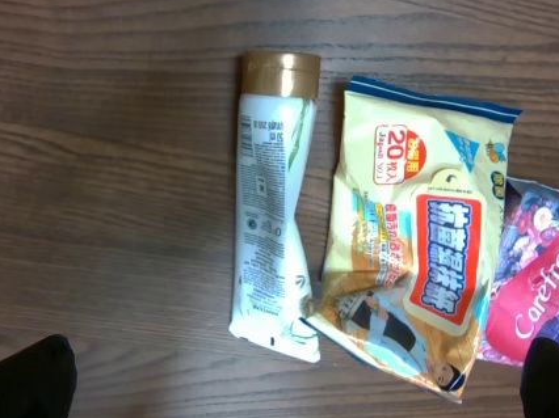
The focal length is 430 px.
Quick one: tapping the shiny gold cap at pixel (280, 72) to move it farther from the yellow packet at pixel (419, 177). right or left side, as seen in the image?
Right.
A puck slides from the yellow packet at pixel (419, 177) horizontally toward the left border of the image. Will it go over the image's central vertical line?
Yes.
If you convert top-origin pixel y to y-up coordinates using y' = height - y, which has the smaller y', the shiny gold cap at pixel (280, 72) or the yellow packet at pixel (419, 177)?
The yellow packet.
